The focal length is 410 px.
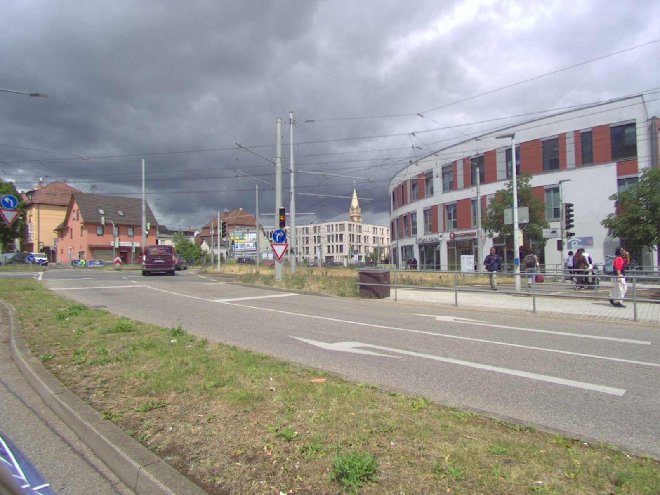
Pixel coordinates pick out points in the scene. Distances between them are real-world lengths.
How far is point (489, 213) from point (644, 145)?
1150 cm

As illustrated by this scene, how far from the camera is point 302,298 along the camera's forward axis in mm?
13285

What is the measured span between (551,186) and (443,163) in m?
11.9

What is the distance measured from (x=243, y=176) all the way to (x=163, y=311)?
42.8 ft

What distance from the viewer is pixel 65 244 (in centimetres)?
6497

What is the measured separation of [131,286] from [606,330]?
16386 millimetres

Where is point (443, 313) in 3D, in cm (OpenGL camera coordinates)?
(275, -155, -992)

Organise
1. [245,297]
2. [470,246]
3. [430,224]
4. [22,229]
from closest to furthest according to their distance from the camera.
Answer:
[245,297], [470,246], [430,224], [22,229]

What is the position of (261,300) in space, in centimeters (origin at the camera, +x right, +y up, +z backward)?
(-212, -159, -1273)

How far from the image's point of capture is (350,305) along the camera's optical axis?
447 inches

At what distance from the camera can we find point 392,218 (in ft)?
189

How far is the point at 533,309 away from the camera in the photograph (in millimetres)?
10004

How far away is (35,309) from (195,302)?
3915 millimetres

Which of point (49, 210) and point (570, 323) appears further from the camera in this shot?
point (49, 210)

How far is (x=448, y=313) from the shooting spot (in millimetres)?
9741

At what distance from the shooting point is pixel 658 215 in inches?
1019

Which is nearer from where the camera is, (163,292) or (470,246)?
(163,292)

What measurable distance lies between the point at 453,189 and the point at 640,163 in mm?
15536

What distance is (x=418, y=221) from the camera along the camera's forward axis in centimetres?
4761

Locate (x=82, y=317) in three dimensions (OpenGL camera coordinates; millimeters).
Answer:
(-4607, -1273, -7706)

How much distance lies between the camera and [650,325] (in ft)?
25.7

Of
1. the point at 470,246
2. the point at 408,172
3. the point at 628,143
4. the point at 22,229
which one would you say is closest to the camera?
the point at 628,143

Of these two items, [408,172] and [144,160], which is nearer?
[144,160]
